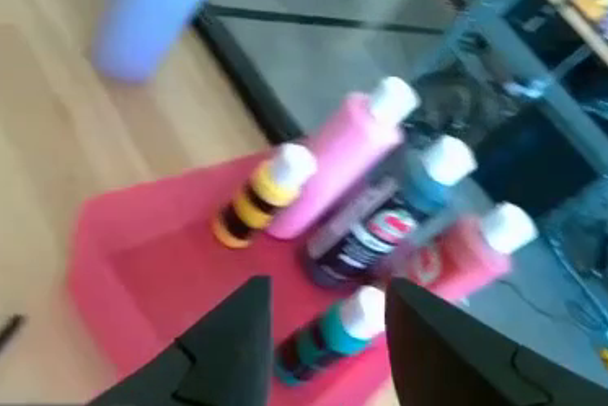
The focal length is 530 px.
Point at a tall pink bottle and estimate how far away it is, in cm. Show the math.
Position in the image: (357, 137)
Edge pixels: (314, 135), (358, 179)
Span in pixels = √((358 - 314)² + (179 - 135)²) = 62 px
True span ≈ 4.7 cm
Distance = focal length · true span / span in pixels = 530 · 4.7 / 62 = 40.2 cm
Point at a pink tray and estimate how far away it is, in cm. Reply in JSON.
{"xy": [154, 271], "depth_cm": 37.1}
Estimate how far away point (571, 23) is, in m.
2.513
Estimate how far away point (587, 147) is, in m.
2.507
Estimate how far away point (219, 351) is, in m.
0.072
